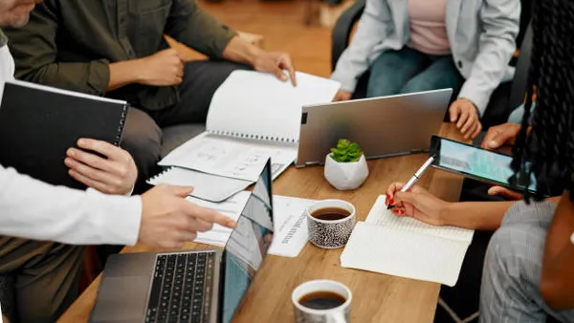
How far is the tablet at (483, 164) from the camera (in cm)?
130.2
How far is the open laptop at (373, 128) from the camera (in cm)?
138.8
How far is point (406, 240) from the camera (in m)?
1.099
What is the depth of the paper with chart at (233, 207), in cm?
120.3
